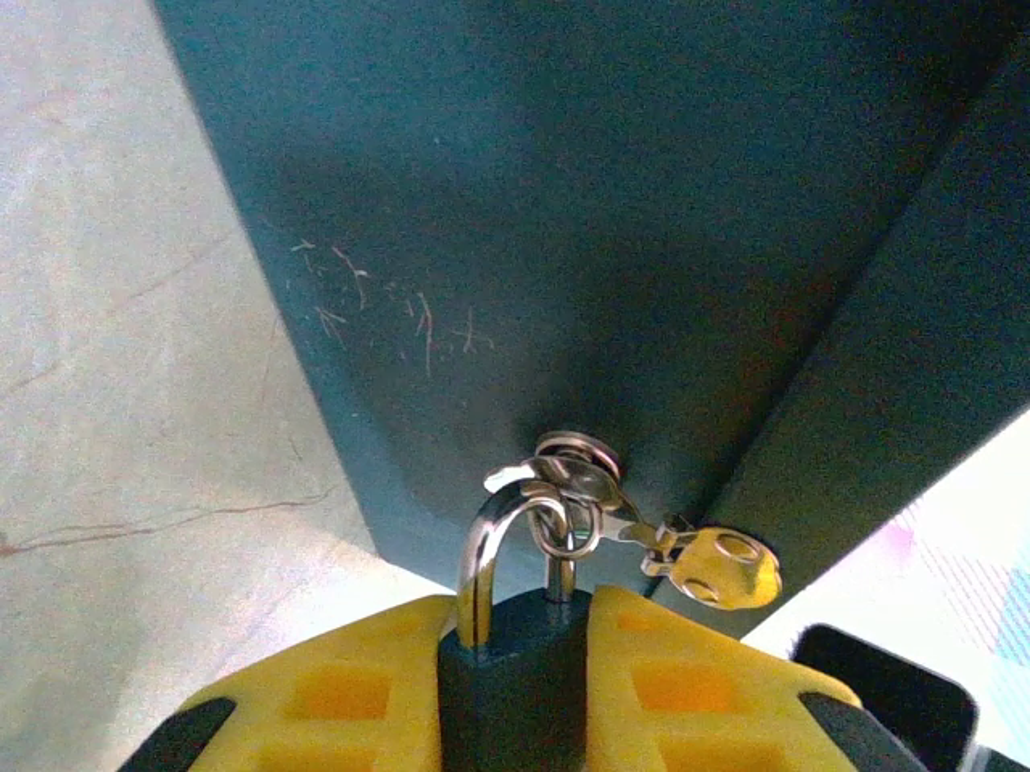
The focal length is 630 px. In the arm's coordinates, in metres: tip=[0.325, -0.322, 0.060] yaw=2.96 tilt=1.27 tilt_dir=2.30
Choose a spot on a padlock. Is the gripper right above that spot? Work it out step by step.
Padlock: at (515, 695)
Where the gripper would land: (274, 530)
Gap right in the image ~ -0.010 m (measured in the arm's xy plane; from this camera angle, the point appears right of the landing spot)
Gap up in the image ~ 0.021 m (measured in the arm's xy plane; from this camera angle, the point appears below the landing spot)
Image right, in the arm's axes = (cos(yaw), sin(yaw)) = (cos(2.96), sin(2.96)) = (-0.984, 0.181)
Image up, in the arm's axes = (-sin(yaw), cos(yaw)) = (-0.181, -0.984)
Move = gap right * image right + gap up * image up = -0.010 * (-0.984, 0.181) + 0.021 * (-0.181, -0.984) = (0.006, -0.022) m
Target = tip + move = (0.325, -0.322) + (0.006, -0.022) = (0.331, -0.344) m
Distance to move = sqrt(0.006**2 + (-0.022)**2) = 0.023 m
Lined up (within 0.02 m)? 0.023 >= 0.02, so no
